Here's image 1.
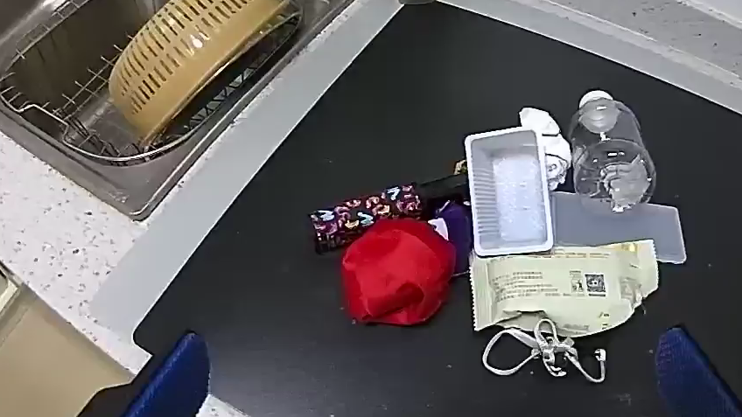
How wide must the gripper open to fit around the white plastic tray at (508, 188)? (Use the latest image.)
0.054 meters.
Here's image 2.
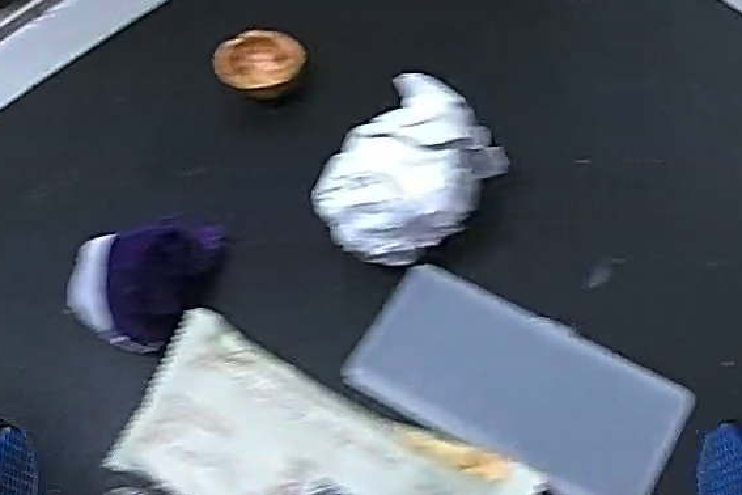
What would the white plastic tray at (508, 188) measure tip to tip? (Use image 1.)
0.083 meters.
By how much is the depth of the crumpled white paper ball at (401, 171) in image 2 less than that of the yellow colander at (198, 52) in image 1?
0.140 meters.
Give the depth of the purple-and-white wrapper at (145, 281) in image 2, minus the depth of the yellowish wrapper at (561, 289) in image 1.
-0.054 meters.
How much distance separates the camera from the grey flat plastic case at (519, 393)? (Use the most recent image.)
0.257 meters.
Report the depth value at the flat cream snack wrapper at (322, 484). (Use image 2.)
0.228 meters.
